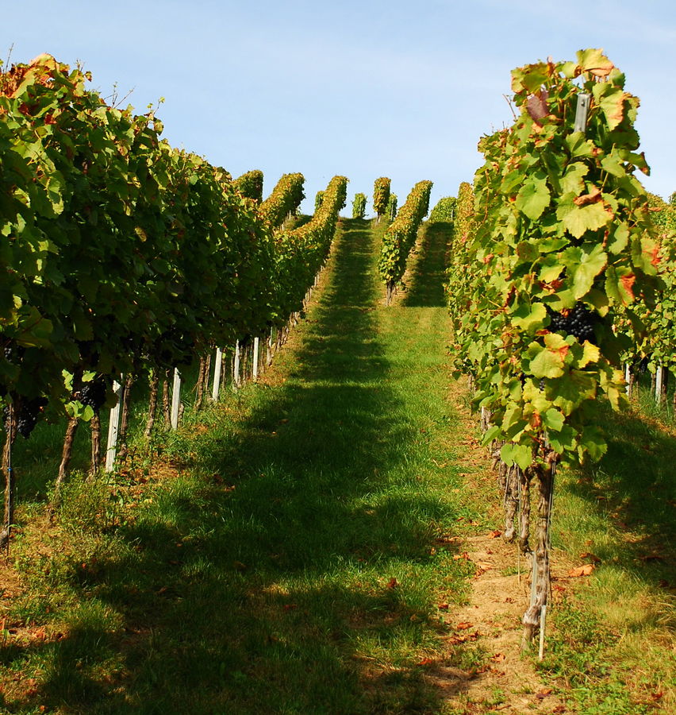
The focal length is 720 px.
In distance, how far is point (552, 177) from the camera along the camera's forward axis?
4602 mm

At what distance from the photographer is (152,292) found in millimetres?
6543

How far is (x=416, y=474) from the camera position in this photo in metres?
8.95

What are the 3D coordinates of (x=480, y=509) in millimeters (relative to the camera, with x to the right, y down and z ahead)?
(1585, 1691, 7961)

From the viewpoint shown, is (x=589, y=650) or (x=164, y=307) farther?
(x=164, y=307)

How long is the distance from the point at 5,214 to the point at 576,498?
21.9 feet

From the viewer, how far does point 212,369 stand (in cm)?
1723

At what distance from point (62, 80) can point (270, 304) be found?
1027cm

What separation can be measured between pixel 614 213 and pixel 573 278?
46 centimetres

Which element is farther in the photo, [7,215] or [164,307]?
[164,307]

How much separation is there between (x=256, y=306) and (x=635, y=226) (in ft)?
29.5

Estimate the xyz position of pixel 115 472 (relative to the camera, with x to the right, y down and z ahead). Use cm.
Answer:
(-227, 117, 731)

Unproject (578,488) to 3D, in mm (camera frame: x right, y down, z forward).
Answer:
(2880, 1561, 8555)

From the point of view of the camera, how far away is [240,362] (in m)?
18.4

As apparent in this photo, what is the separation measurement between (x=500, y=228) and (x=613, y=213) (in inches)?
38.1

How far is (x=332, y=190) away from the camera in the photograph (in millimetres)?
54125

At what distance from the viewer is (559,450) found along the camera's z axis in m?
4.62

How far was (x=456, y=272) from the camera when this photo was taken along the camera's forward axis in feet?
44.0

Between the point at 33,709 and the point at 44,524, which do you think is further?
the point at 44,524

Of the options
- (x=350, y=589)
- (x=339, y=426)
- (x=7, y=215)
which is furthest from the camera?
(x=339, y=426)

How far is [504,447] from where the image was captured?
4.88 metres

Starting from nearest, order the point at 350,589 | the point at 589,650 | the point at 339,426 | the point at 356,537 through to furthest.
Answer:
1. the point at 589,650
2. the point at 350,589
3. the point at 356,537
4. the point at 339,426

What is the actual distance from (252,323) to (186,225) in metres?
5.18
